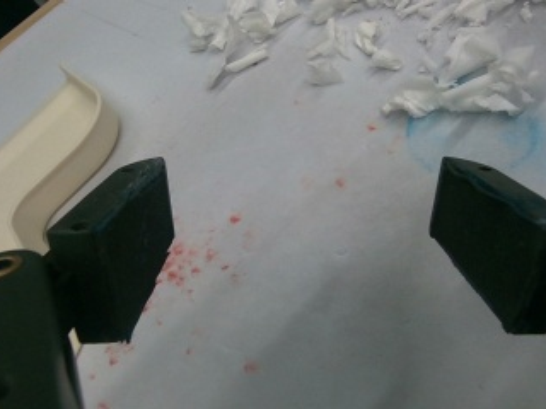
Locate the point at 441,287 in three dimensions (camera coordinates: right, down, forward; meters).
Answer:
(0.053, 0.026, 0.115)

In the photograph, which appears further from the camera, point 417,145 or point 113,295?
point 417,145

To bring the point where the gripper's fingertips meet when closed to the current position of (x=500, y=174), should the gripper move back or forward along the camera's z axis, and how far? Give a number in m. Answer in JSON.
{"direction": "back", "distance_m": 0.017}

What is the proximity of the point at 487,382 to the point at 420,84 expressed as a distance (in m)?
0.11

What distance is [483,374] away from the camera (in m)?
0.10

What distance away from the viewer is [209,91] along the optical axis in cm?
20.6

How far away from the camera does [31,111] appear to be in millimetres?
265

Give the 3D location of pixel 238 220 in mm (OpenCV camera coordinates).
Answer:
(-14, 7, 155)

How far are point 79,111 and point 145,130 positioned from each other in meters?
0.06

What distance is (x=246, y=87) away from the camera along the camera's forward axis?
19.7 cm

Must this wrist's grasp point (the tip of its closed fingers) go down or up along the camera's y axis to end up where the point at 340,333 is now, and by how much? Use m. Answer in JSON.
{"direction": "down", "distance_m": 0.046}

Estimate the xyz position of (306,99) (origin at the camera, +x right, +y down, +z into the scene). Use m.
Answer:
(0.016, -0.050, 0.177)

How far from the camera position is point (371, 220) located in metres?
0.14

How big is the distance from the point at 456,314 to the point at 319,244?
0.05 m

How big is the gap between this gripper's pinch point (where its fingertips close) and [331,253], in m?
0.04

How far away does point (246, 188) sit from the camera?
16.2 centimetres

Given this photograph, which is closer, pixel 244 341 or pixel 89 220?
pixel 89 220

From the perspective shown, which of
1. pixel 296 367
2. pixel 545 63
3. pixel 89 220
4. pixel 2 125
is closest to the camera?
pixel 89 220

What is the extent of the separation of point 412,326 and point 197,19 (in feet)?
0.75

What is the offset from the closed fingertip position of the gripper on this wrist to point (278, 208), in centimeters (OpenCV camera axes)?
(-0.5, 0.6, 4.4)

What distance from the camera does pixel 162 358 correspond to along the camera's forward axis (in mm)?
135

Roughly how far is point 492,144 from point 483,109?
15mm

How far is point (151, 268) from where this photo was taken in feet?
0.31

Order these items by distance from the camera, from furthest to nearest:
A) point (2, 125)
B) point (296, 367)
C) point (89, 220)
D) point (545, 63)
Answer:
point (2, 125) > point (545, 63) > point (296, 367) > point (89, 220)

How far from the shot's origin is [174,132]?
19.8cm

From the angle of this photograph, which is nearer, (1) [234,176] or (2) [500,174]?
(2) [500,174]

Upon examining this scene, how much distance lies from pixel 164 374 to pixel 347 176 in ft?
0.33
